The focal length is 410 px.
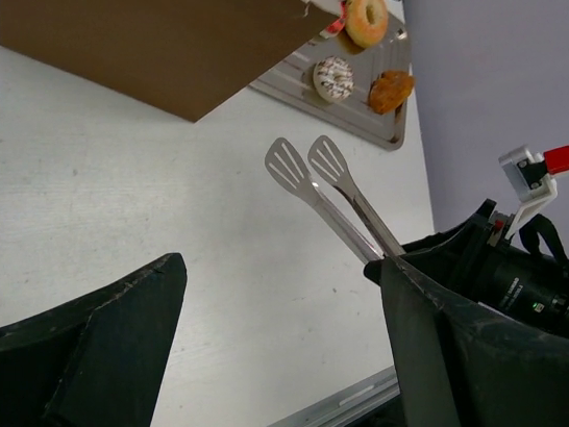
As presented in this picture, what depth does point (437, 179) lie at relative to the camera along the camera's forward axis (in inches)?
31.92

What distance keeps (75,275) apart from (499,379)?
1.455 feet

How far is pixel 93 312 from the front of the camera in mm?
89

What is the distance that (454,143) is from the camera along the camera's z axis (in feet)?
2.547

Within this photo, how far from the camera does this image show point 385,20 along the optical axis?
69.2 cm

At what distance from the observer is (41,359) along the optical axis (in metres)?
0.066

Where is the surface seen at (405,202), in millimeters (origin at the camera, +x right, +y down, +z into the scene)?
(222, -20, 741)

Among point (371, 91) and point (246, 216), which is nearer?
point (246, 216)

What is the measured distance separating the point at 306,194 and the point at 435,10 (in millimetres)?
588

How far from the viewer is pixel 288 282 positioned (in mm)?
580

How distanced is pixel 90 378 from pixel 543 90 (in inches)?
29.99

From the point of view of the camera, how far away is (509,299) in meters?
0.321

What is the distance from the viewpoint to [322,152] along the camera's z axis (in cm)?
44.1

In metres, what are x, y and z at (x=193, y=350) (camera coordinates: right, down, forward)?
(-0.109, 0.165, 0.492)

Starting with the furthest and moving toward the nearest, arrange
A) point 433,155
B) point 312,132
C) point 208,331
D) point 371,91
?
point 433,155 → point 371,91 → point 312,132 → point 208,331

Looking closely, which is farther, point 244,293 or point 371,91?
point 371,91

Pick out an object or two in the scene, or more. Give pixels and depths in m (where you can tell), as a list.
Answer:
- pale speckled round (335, 78): 0.622 m
- red tart (336, 28)
- orange donut (366, 15): 0.670 m
- golden-brown bun (392, 90): 0.704 m
- silver tray (386, 133): 0.722 m

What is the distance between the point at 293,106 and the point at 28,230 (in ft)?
1.240
